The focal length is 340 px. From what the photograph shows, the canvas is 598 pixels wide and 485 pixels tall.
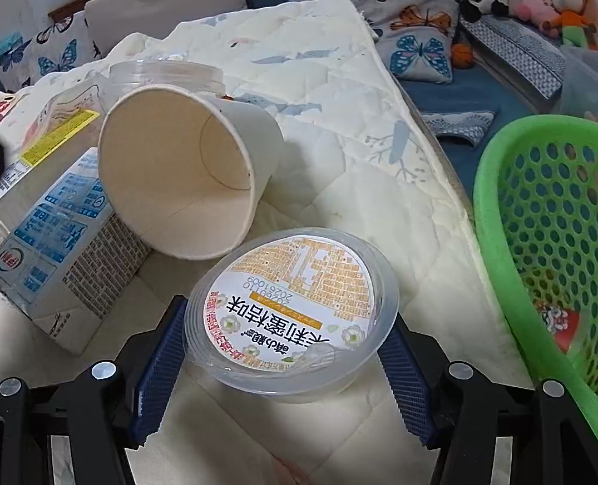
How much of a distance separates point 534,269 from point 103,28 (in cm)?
140.5

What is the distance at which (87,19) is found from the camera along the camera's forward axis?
2.949ft

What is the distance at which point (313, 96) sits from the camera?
266mm

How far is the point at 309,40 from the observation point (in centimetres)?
35.3

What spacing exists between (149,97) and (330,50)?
275 mm

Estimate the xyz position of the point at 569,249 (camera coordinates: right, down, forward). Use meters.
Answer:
(0.289, 0.014, 0.282)

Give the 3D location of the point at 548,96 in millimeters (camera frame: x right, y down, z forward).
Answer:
(632, -345, 631)

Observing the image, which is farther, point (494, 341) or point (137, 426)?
point (494, 341)

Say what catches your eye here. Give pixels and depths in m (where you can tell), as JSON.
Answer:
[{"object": "paper cup", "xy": [182, 173], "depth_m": 0.149}, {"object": "blue-and-white milk carton", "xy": [62, 245], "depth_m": 0.131}, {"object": "quilted worktop", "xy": [335, 118], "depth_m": 0.240}, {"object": "clear plastic tub", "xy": [294, 309]}, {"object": "green basket", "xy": [579, 390]}]

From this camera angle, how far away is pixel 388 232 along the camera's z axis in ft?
0.56

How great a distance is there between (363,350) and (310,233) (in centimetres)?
5.1

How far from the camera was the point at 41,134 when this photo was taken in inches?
7.17

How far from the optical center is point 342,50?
325mm

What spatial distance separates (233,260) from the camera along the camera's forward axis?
125 millimetres

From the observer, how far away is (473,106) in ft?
2.56

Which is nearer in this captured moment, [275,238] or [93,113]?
[275,238]

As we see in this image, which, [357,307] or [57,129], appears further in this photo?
[57,129]

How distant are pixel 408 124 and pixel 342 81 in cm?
8.7
